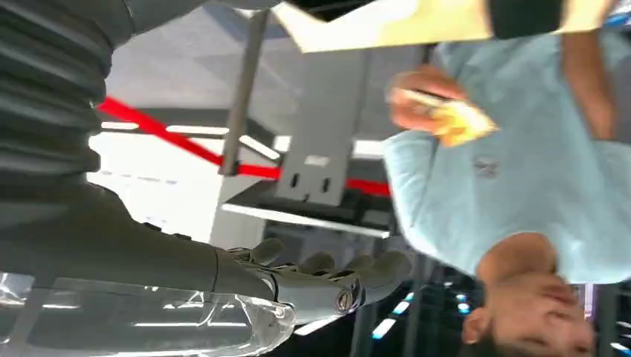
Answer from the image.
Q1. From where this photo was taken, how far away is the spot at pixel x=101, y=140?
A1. About 3865 mm from the camera.

